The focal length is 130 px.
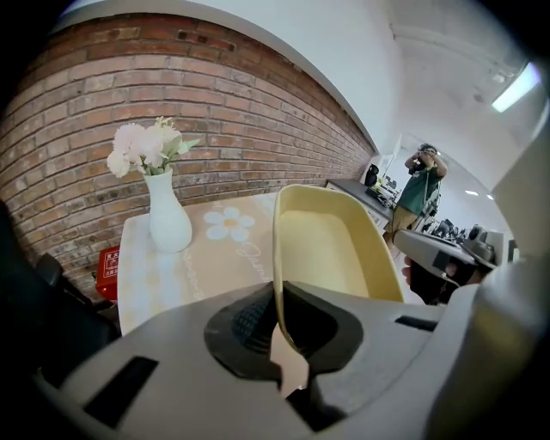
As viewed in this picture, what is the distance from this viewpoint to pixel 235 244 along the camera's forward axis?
14.47 inches

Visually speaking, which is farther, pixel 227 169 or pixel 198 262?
pixel 227 169

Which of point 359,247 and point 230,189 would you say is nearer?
point 359,247

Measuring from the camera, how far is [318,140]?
924mm

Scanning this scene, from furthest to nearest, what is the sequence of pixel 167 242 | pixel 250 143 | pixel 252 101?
pixel 250 143, pixel 252 101, pixel 167 242

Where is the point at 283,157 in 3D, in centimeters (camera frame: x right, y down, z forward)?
(4.7, -40.3, 80.8)

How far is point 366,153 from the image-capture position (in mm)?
1843

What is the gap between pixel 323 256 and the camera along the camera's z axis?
0.16 meters

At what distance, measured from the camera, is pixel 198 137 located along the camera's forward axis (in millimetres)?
435

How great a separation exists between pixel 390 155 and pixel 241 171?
385.0 centimetres

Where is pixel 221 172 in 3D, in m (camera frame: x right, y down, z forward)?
(-0.274, -0.233, 0.604)

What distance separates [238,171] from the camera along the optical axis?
66.5cm

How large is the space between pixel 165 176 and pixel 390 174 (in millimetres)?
4983

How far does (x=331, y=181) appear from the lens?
54.98 inches

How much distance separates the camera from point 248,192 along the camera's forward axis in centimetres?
80.3

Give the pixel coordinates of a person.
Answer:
[420,186]

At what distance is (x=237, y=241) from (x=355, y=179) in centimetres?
257.9

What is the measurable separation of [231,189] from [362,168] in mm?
2490
